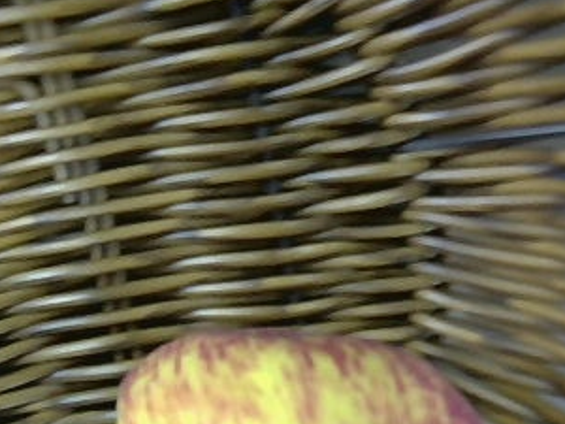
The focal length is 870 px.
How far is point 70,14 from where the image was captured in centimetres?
15.2

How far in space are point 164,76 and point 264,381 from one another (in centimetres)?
6.4

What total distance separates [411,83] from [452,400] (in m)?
0.059

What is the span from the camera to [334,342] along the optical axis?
5.23 inches

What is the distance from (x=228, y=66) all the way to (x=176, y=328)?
0.050 meters

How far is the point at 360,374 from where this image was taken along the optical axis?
0.123 m

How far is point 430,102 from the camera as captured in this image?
162 mm

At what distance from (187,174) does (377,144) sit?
0.117 feet

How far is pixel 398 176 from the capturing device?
0.539ft

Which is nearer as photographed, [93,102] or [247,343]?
[247,343]

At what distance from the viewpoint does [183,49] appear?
0.516 ft

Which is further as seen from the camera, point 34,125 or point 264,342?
point 34,125

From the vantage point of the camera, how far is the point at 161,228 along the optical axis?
0.530ft

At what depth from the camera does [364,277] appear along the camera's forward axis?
170 mm

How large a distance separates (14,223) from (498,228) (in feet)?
0.287

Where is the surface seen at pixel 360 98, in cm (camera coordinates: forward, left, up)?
(16.4, -1.4, 2.1)

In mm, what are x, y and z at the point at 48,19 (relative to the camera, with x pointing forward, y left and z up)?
(151, 41, 33)

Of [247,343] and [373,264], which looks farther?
[373,264]

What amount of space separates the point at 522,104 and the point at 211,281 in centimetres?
6.4

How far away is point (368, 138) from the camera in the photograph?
0.164m

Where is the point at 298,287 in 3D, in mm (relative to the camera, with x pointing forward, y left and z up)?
(168, -3, -15)
